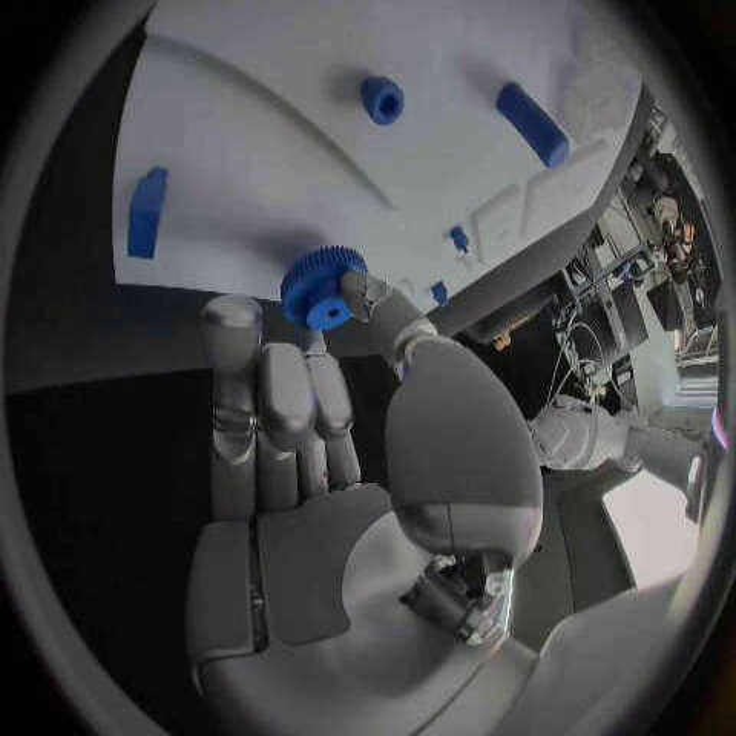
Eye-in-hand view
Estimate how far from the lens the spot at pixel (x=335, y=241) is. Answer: 13.3 cm
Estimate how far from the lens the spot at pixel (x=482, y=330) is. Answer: 123.3 cm
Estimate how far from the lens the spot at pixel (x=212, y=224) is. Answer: 8.2 cm
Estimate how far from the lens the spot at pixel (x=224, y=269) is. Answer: 11.2 cm
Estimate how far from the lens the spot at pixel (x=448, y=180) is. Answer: 10.4 cm
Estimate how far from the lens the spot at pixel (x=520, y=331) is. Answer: 217.6 cm
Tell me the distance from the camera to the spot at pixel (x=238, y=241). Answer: 10.0 cm
